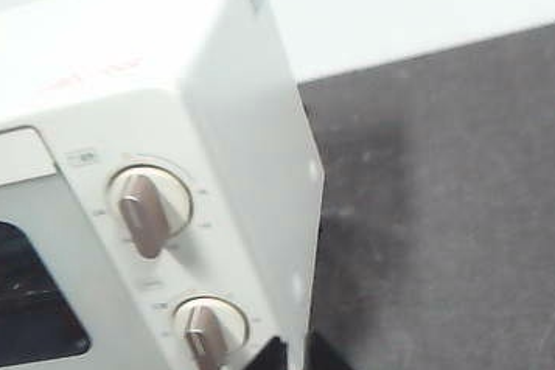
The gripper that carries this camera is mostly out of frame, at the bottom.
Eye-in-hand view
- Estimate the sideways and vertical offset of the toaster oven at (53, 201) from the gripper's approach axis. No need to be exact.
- left 0.10m, then down 0.04m
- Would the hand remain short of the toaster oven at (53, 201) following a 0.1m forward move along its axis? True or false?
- true
